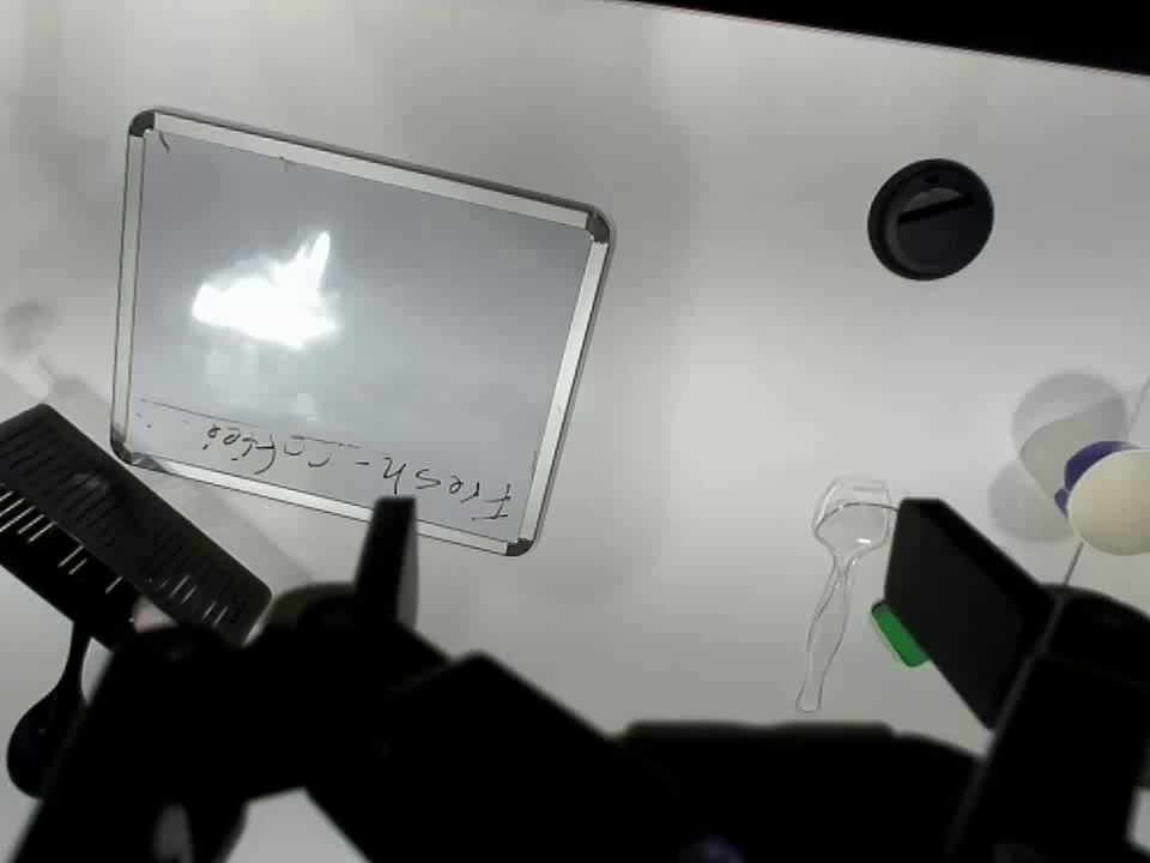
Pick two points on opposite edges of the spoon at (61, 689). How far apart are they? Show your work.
Real size ≈ 11.7 cm
Edge pixels: (17, 786), (87, 634)
Size in pixels = √((87 − 17)² + (786 − 634)²) = 167 px
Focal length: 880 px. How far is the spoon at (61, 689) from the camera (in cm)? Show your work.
Distance = focal length × real size ÷ size in pixels = 880 × 11.7 ÷ 167 = 61.7 cm
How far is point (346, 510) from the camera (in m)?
0.72
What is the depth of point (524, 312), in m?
0.65
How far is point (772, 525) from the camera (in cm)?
68.4
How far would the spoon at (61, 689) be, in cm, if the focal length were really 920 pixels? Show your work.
Distance = focal length × real size ÷ size in pixels = 920 × 11.7 ÷ 167 = 64.5 cm
